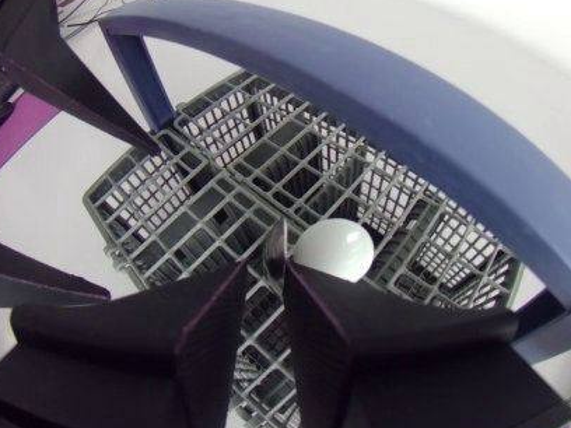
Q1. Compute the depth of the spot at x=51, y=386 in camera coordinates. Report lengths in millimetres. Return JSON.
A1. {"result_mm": 30}

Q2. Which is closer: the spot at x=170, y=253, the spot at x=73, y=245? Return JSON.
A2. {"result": "spot at x=170, y=253"}

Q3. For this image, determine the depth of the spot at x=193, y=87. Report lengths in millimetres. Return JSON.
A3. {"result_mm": 401}

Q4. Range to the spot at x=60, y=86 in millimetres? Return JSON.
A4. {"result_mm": 82}

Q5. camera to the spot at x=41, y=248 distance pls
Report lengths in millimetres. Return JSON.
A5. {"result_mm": 299}

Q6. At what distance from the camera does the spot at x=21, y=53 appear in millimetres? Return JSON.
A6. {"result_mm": 67}

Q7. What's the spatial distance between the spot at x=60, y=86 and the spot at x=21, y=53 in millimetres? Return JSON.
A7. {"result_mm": 20}

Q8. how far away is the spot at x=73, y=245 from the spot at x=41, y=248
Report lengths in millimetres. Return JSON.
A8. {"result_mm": 58}

